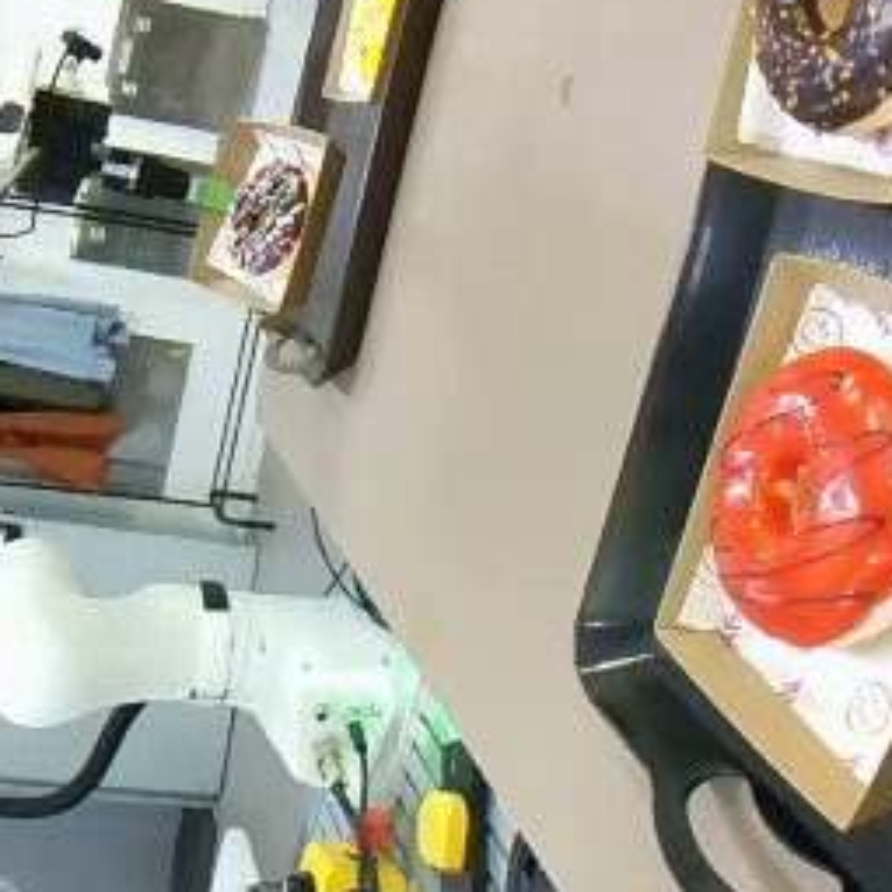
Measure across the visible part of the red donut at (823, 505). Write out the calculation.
Physical size ≈ 9.1 cm
Opposite edges: (792, 646), (851, 351)
Apparent size = sqrt((851 - 792)^2 + (646 - 351)^2) = 301 px
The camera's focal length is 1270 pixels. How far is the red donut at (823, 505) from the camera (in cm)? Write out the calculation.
Distance = focal length * physical size / apparent size = 1270 * 9.1 / 301 = 38.4 cm
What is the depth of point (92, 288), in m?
4.454
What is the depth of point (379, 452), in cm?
88.3
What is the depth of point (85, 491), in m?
4.597
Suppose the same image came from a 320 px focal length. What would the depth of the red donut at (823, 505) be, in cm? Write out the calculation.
Distance = focal length * physical size / apparent size = 320 * 9.1 / 301 = 9.7 cm
